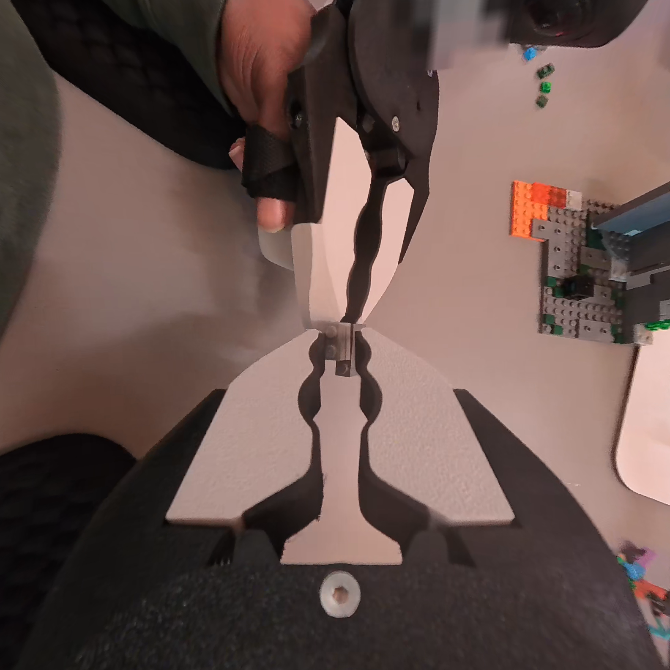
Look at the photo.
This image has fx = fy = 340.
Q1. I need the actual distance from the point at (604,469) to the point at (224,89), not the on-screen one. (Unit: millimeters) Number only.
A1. 385

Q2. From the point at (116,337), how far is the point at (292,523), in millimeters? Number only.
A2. 207

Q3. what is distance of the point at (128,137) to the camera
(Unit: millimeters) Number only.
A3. 245

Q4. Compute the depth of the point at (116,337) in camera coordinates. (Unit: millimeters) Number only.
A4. 224

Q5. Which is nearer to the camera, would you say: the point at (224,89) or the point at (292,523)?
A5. point at (292,523)

